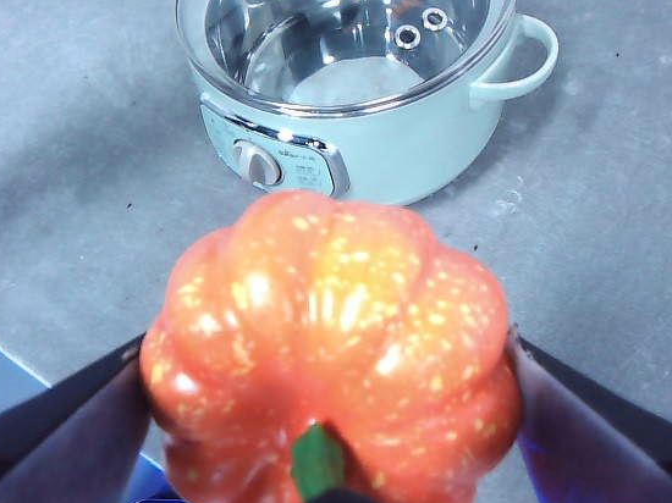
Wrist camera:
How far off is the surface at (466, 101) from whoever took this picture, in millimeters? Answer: 365 mm
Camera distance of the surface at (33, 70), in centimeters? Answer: 58.2 cm
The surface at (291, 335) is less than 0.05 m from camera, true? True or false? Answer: false
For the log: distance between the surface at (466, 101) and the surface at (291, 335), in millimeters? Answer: 312 mm
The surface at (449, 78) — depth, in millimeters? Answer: 341 mm
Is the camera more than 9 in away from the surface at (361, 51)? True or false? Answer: true
